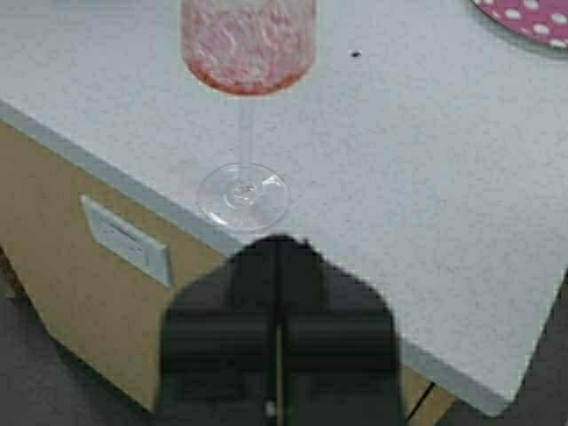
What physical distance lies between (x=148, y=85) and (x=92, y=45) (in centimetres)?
8.6

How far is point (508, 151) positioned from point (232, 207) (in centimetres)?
24.1

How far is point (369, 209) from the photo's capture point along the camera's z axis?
453mm

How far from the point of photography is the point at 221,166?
472 millimetres

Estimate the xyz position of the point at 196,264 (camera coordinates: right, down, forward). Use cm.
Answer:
(-8.8, 2.9, 55.4)

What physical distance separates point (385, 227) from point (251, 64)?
0.177m

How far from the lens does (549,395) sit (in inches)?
48.90

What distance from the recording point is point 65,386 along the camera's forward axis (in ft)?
3.926

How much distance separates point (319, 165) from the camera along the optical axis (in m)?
0.480

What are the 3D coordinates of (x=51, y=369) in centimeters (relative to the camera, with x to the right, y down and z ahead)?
(-49.6, 28.2, 121.8)

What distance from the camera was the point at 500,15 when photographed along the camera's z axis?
630 millimetres

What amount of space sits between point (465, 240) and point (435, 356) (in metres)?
0.101

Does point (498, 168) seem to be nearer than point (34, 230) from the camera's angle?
Yes

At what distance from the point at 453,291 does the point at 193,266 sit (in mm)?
254

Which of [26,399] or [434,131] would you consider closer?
[434,131]

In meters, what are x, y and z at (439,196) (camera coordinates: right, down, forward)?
(0.117, -0.029, 0.465)

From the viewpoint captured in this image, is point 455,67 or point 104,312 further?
point 104,312

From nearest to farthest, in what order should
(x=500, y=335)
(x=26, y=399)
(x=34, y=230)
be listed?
(x=500, y=335), (x=34, y=230), (x=26, y=399)

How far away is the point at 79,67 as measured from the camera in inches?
21.51

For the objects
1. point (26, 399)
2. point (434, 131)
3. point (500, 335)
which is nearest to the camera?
point (500, 335)

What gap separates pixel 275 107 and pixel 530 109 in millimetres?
232

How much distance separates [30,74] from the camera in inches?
21.11

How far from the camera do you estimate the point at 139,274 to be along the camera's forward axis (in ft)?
2.176
